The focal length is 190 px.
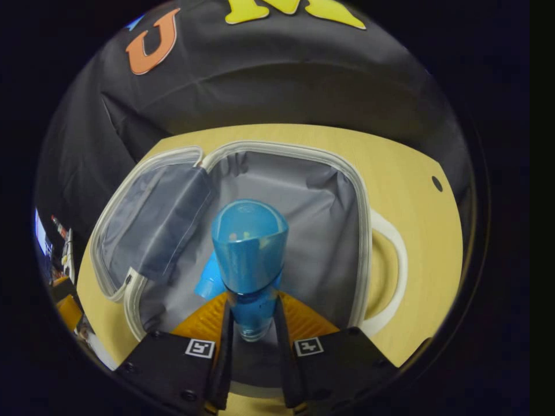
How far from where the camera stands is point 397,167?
1.149 ft

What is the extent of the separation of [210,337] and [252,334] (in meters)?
0.072

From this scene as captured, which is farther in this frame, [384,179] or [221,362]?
[384,179]

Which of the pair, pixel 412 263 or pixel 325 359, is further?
pixel 412 263

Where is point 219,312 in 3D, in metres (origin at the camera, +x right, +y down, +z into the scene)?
(-0.033, 0.070, 0.092)

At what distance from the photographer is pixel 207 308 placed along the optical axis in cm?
9.6

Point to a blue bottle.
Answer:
(249, 254)

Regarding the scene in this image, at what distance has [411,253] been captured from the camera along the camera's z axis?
229 mm

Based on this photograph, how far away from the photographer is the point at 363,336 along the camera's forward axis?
0.062 meters

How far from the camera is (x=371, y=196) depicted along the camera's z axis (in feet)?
1.005

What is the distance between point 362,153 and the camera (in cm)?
38.5

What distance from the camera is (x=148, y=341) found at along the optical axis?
47mm

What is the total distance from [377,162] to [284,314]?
1.281 feet

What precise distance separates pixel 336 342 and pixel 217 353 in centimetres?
5.4

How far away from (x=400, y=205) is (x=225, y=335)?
33.7cm

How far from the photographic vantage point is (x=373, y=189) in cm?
31.6

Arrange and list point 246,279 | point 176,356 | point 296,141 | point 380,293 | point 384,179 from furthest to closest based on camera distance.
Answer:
1. point 296,141
2. point 384,179
3. point 380,293
4. point 246,279
5. point 176,356

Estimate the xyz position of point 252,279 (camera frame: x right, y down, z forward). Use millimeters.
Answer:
(-11, 38, 82)
